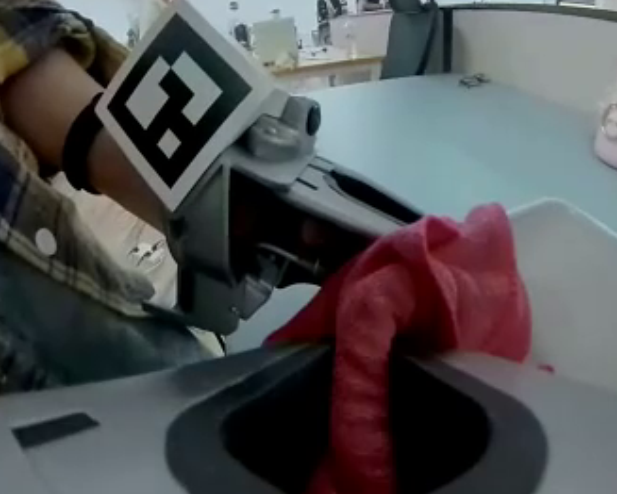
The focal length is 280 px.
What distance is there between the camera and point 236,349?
233mm

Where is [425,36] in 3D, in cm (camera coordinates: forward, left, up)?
(74.6, -37.9, 71.9)

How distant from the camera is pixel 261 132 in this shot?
0.117m

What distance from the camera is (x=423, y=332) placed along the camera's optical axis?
0.099 m

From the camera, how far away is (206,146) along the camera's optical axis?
0.324ft

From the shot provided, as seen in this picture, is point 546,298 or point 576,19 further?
point 576,19

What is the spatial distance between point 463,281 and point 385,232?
0.123ft

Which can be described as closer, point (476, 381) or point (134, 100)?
point (476, 381)

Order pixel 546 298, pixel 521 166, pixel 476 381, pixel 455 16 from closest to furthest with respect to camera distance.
1. pixel 476 381
2. pixel 546 298
3. pixel 521 166
4. pixel 455 16

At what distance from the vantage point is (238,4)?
4.027 m

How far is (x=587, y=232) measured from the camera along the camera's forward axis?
13.2cm

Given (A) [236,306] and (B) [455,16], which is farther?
(B) [455,16]

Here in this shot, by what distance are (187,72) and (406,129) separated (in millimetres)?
489

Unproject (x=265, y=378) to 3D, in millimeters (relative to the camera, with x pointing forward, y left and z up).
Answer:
(78, 13, -36)

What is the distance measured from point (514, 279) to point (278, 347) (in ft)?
0.314

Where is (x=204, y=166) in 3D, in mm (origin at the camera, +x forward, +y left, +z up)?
(101, 39, 28)

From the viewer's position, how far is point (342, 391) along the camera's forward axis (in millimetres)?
94

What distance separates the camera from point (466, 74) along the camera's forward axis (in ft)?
2.609

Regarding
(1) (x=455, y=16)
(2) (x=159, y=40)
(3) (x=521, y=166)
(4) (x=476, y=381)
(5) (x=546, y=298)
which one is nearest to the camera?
(4) (x=476, y=381)

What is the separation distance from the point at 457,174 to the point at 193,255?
1.181 ft

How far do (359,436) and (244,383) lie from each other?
0.047 metres

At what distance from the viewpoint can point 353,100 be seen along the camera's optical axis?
67.8 centimetres

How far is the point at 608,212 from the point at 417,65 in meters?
0.846
